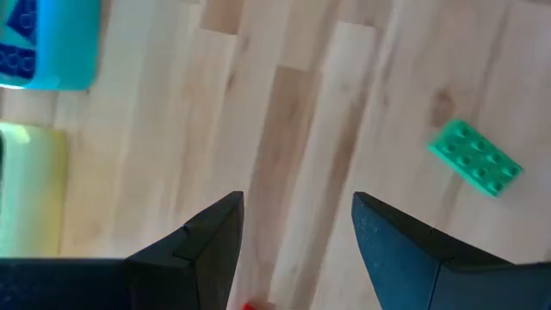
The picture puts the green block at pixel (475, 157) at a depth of 22.4 centimeters.
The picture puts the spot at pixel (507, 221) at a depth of 24.3 centimeters.
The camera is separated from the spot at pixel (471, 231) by 24.7 centimeters.
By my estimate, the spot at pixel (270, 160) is 26.6 centimeters from the camera.
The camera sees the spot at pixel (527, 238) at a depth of 24.2 centimeters.
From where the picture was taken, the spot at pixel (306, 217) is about 26.6 centimeters away.
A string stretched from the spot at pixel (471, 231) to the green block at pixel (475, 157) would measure 7.2 centimeters.
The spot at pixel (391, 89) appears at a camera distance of 24.7 centimeters.
